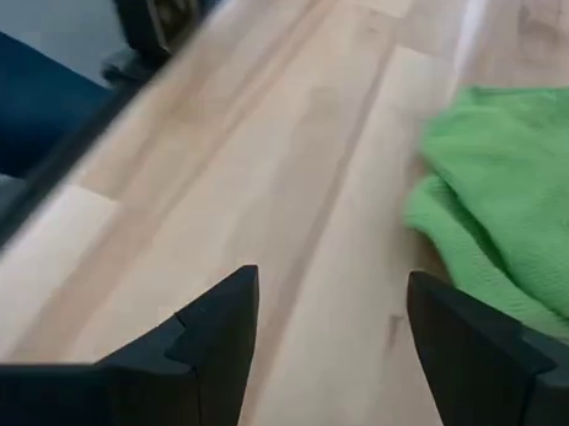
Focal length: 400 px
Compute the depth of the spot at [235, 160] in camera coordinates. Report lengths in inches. 9.2 in
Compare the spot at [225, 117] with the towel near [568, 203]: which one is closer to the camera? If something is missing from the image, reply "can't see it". the towel near [568, 203]
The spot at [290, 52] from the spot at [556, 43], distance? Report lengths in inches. 8.6 in
